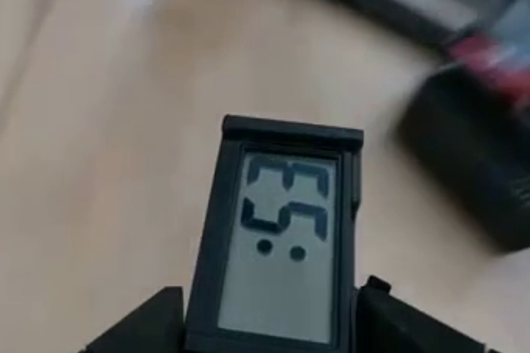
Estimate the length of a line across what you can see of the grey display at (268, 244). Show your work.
Real size ≈ 2.2 cm
Edge pixels: (230, 241), (332, 251)
Size in the image = √((332 − 230)² + (251 − 241)²) = 102 px
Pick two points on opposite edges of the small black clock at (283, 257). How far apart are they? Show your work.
Real size ≈ 3.2 cm
Edge pixels: (201, 248), (354, 265)
Size in the image = √((354 − 201)² + (265 − 248)²) = 154 px
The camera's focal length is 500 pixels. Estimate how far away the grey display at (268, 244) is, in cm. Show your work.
Depth = focal length × real size / size in the image = 500 × 2.2 / 102 = 10.8 cm
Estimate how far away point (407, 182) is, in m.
0.358
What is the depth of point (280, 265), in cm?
10.4
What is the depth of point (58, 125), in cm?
24.3
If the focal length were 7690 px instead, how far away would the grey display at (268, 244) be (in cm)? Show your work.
Depth = focal length × real size / size in the image = 7690 × 2.2 / 102 = 165.9 cm
